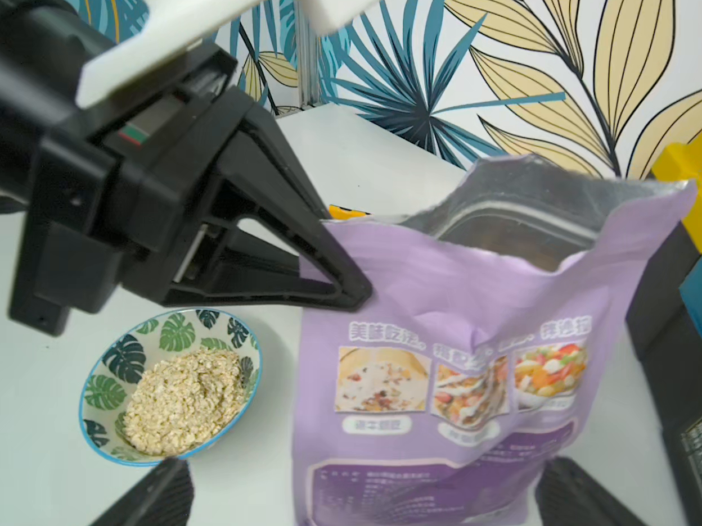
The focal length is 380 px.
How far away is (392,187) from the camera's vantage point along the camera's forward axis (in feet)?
1.915

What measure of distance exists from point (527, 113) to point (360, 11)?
53.2 centimetres

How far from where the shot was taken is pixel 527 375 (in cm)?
16.2

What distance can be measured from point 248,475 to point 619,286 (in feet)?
0.890

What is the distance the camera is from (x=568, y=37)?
0.464m

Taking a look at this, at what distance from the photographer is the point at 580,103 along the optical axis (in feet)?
1.585

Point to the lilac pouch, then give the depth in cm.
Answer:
(447, 336), 15.5 cm

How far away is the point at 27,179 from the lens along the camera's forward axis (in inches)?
4.35

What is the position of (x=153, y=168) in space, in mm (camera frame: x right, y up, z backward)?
(-46, 21, -91)

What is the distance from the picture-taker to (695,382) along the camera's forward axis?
28.3 centimetres

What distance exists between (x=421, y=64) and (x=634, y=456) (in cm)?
57.5

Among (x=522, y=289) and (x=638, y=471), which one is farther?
(x=638, y=471)

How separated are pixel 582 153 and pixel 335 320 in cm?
49.4

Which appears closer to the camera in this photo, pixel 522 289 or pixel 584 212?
pixel 522 289

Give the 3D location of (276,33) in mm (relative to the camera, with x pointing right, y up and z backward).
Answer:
(-146, 422, -753)

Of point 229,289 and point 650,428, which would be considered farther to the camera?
point 650,428

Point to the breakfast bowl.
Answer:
[90, 390]

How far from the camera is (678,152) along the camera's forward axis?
0.351 metres

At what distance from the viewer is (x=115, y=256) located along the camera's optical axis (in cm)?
9.9
